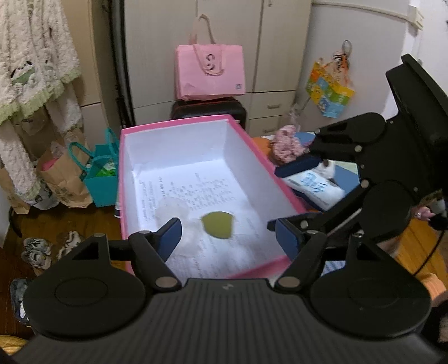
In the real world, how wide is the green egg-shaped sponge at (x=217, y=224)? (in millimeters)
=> Approximately 48 millimeters.
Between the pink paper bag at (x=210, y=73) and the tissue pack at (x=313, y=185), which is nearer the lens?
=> The tissue pack.
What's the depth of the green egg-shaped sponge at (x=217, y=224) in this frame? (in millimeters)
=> Approximately 309 millimeters.
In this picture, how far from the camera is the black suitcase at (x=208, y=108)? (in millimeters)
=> Approximately 934 millimeters.
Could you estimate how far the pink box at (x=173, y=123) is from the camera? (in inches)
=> Approximately 14.2 inches.
